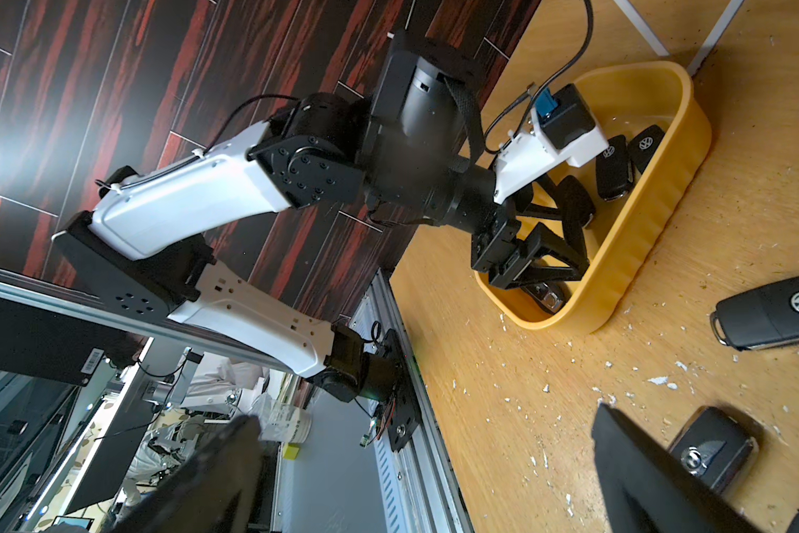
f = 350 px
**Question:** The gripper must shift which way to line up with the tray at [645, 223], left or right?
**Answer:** right

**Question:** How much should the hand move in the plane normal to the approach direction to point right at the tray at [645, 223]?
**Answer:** 18.2 centimetres right and 3.6 centimetres down

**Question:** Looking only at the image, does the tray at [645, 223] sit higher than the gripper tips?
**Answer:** yes

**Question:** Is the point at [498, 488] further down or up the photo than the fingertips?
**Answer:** down

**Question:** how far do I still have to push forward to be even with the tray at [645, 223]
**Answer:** 19.8 centimetres

